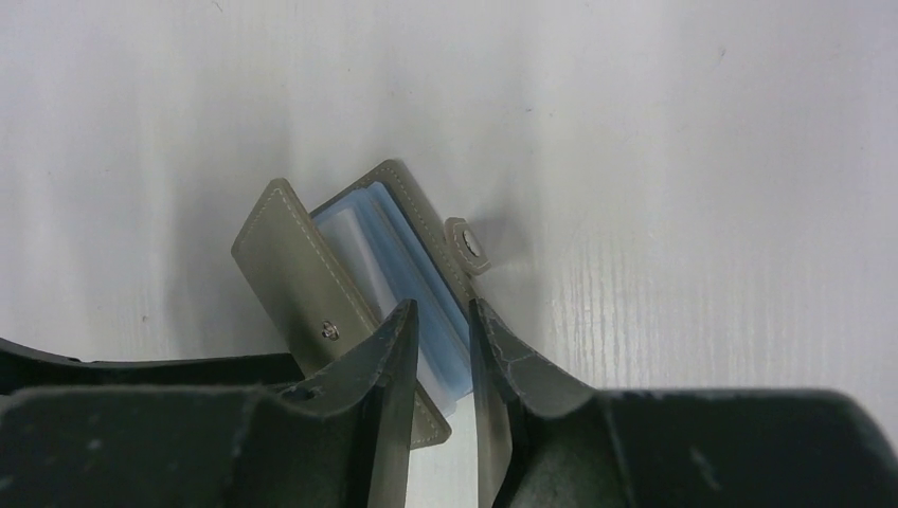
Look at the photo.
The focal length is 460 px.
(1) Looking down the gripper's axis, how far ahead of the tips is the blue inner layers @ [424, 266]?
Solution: approx. 2.5 centimetres
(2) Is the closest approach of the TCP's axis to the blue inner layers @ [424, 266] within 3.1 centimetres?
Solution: yes
